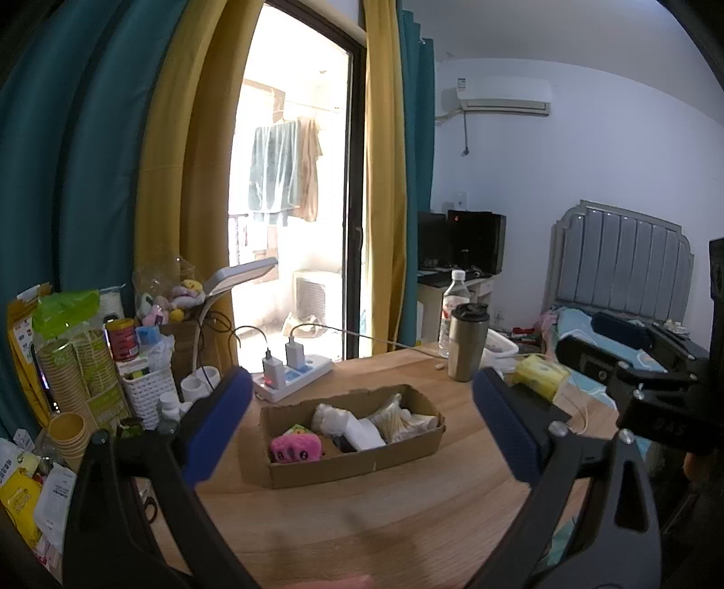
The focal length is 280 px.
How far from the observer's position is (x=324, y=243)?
1.873m

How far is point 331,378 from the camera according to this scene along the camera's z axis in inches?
24.03

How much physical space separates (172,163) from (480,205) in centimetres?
219.3

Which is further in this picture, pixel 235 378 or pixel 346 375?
pixel 346 375

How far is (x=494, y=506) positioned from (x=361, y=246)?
4.305 feet

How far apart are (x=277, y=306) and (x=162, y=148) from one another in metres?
1.885

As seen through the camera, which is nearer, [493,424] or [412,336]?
[493,424]

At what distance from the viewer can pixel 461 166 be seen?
208.4 centimetres

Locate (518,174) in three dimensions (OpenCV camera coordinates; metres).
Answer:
(1.291, -0.962, 1.844)

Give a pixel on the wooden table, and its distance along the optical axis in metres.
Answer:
[407, 521], 0.258 metres

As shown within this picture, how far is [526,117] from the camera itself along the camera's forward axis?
1655 mm

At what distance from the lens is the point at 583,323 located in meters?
1.336

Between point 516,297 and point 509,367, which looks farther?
point 516,297

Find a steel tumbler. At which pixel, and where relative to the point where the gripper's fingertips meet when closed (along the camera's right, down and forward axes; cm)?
(469, 345), offset (23.1, 7.5, 41.7)

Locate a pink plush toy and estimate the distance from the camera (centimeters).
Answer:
[297, 449], 31.5 centimeters

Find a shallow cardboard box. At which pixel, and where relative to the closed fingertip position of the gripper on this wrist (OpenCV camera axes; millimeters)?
[358,465], offset (-2, 198, 193)

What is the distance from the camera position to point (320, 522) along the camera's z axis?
0.258m

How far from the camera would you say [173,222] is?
498 millimetres

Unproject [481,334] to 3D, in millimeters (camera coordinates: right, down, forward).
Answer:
(257, 88, 541)

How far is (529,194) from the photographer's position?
6.008 feet

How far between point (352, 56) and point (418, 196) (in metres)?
1.007

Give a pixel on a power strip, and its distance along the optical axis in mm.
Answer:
[294,376], 561 mm

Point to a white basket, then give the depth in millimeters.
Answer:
[147, 394], 343 millimeters
